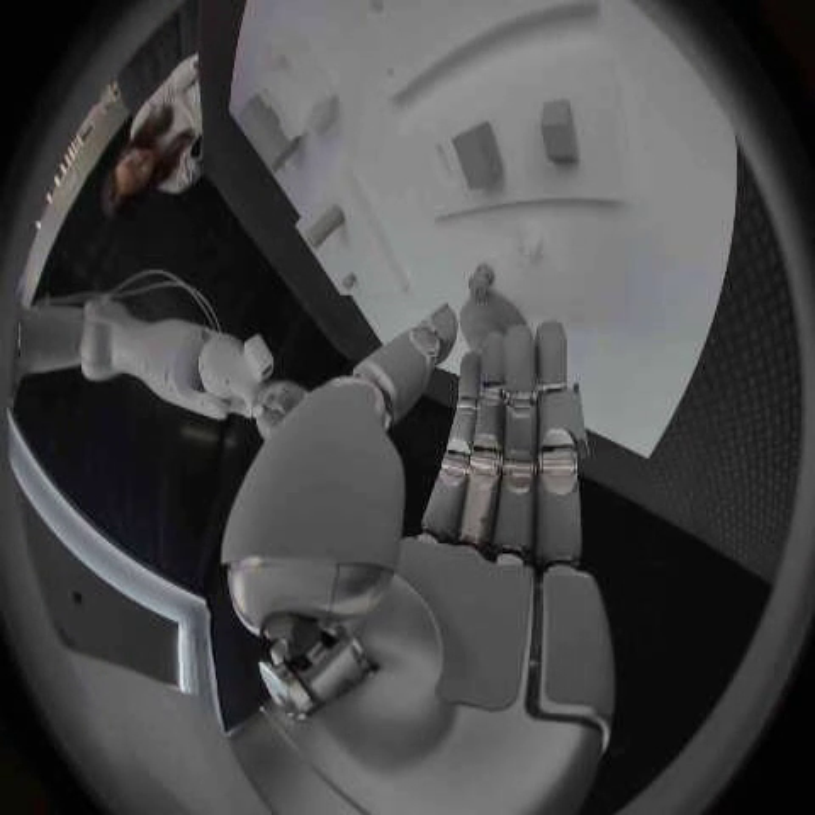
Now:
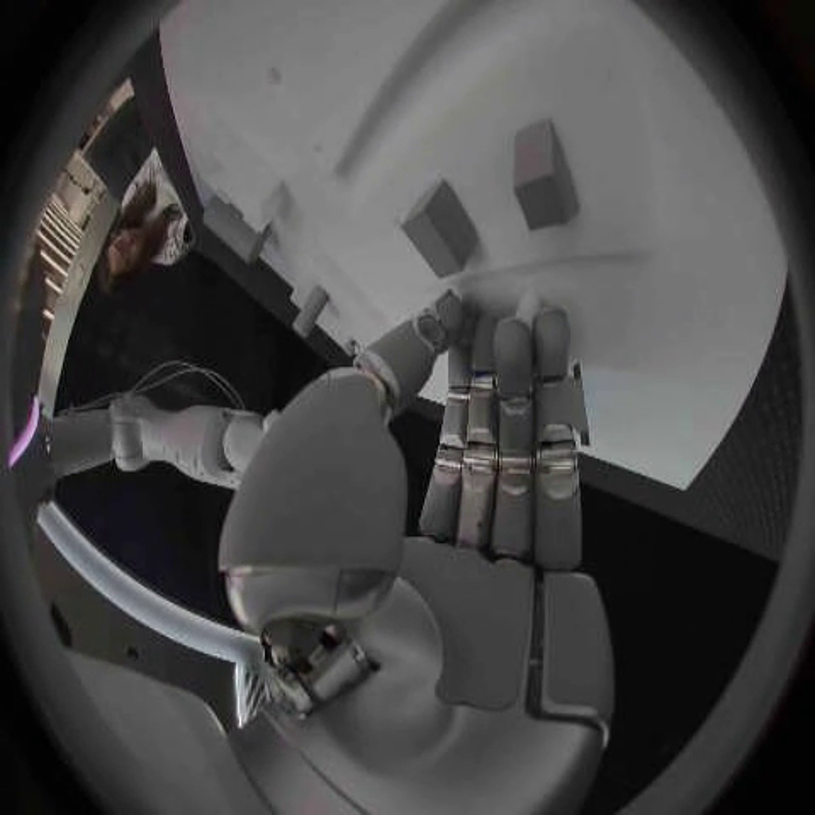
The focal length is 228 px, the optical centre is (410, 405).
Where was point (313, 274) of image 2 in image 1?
[334, 195]
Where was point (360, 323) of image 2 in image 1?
[367, 253]
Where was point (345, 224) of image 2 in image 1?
[383, 148]
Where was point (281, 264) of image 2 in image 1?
[296, 185]
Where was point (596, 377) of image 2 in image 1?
[579, 325]
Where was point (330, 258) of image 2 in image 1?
[356, 181]
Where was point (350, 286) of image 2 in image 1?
[368, 211]
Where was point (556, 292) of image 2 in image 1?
[553, 235]
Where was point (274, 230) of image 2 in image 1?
[303, 144]
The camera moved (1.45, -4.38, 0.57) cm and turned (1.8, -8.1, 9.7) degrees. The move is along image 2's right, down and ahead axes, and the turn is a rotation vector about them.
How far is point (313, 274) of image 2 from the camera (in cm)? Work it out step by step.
In image 1: (334, 195)
Lens distortion: too large to triangulate
Estimated depth ≈ 16.3 cm
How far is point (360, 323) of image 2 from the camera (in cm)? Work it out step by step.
In image 1: (367, 253)
Lens distortion: too large to triangulate
Estimated depth ≈ 19.9 cm
